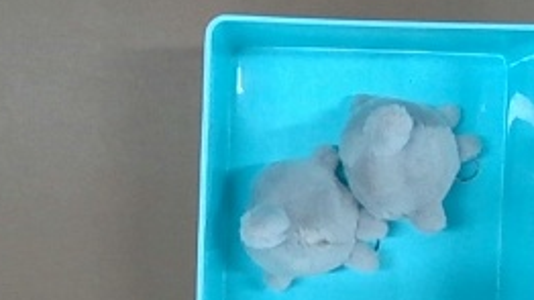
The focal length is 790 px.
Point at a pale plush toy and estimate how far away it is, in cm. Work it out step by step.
Pixel: (306, 227)
Opposite edges: (290, 163), (325, 269)
Size in the image = √((325 − 290)² + (269 − 163)²) = 112 px
Actual size ≈ 8.2 cm
Distance = focal length × actual size / size in the image = 790 × 8.2 / 112 = 57.8 cm
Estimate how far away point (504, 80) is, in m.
0.629
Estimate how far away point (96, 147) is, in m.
0.637
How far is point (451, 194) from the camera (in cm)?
63.3
